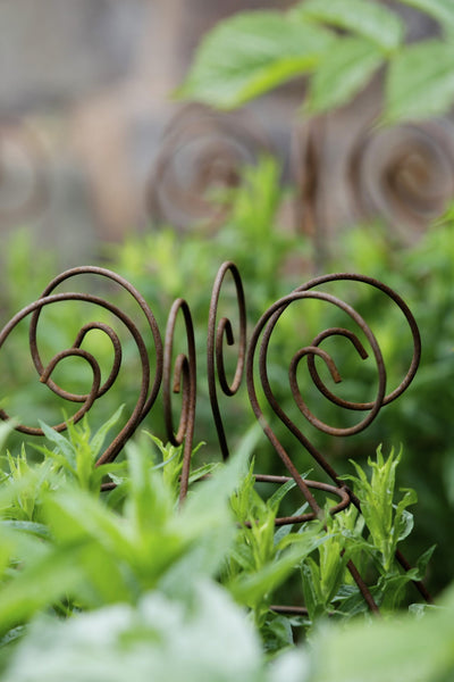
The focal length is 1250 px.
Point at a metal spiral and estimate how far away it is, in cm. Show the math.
Pixel: (218, 348)
Endpoints: (223, 457), (229, 262)
Size in pixels = sqrt((229 - 223)^2 + (457 - 262)^2) = 195 px
Physical size: about 14.0 cm
Distance from the camera = focal length * physical size / size in pixels = 1250 * 14.0 / 195 = 89.7 cm
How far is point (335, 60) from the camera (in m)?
1.269
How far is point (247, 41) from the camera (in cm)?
129.8
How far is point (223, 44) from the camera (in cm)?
131.0
